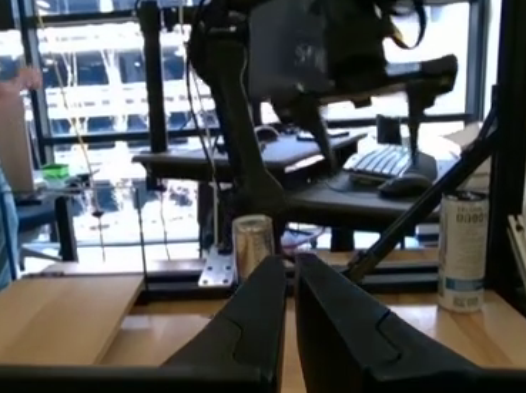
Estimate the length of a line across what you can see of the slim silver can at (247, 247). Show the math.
Physical size ≈ 5.9 cm
Opposite edges: (233, 247), (274, 247)
Size in pixels = 274 − 233 = 41 px
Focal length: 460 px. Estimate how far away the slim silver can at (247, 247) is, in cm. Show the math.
Distance from the camera = focal length × physical size ÷ size in pixels = 460 × 5.9 ÷ 41 = 66.2 cm
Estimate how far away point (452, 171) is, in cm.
63.2
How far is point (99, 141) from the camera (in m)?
3.17
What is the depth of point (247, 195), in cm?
64.6
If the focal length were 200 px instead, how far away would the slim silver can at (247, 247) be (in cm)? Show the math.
Distance from the camera = focal length × physical size ÷ size in pixels = 200 × 5.9 ÷ 41 = 28.8 cm
